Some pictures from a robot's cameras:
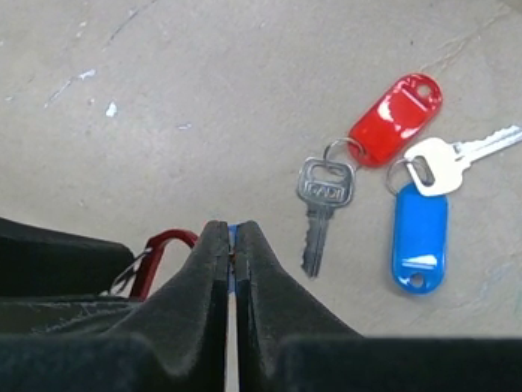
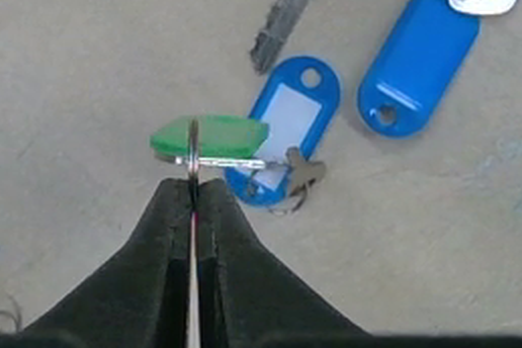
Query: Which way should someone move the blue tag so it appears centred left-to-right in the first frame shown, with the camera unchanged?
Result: left
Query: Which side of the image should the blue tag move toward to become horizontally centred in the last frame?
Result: left
